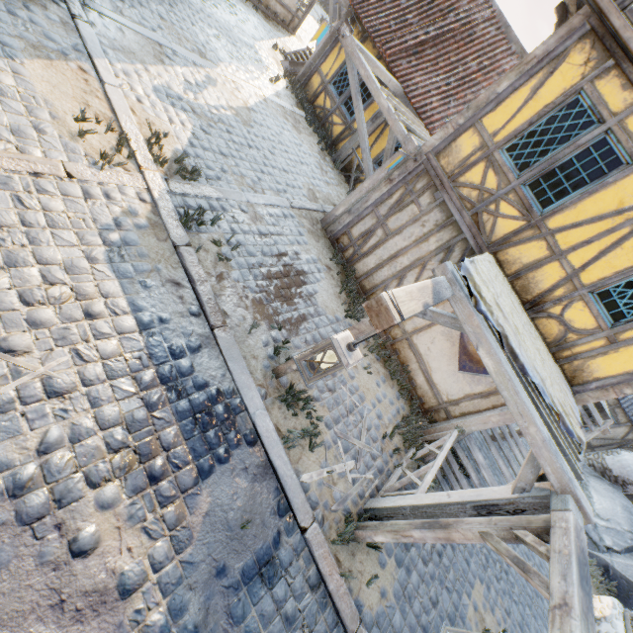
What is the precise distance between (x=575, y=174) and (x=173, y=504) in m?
7.61

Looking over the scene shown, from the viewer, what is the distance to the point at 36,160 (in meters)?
4.03

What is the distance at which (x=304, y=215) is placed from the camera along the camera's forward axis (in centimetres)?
809

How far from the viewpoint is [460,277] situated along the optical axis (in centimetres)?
403

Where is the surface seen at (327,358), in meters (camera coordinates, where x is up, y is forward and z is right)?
(-0.37, 2.82, 0.10)

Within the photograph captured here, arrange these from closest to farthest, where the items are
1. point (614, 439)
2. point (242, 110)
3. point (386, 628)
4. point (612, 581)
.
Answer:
1. point (386, 628)
2. point (242, 110)
3. point (612, 581)
4. point (614, 439)

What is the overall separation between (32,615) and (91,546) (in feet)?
1.67

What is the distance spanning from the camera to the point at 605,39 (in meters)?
4.80

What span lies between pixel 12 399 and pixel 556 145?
8.20 metres

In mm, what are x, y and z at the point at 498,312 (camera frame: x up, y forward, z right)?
(62, 4402, 2538)

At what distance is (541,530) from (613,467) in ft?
50.2

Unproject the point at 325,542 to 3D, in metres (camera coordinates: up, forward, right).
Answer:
(-3.19, 4.46, 0.13)

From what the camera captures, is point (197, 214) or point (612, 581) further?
point (612, 581)

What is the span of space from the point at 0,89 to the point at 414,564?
9443 millimetres

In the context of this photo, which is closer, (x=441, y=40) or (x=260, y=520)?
(x=260, y=520)

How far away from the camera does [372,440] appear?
20.2 ft

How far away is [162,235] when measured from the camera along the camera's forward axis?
4871 mm

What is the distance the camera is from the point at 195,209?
558 cm

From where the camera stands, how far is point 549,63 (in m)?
5.25

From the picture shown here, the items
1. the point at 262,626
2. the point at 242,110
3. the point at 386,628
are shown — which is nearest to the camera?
the point at 262,626

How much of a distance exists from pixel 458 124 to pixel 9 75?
23.7 feet

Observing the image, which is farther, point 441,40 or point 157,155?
point 441,40

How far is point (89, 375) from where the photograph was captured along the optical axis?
3.45 m
